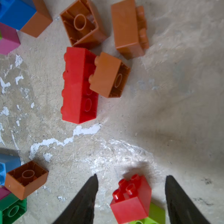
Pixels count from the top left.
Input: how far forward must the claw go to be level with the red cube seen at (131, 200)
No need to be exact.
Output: 5 mm
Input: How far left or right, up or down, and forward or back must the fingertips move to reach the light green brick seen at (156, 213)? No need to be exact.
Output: right by 27 mm, down by 60 mm, forward by 11 mm
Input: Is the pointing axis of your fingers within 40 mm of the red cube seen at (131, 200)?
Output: yes
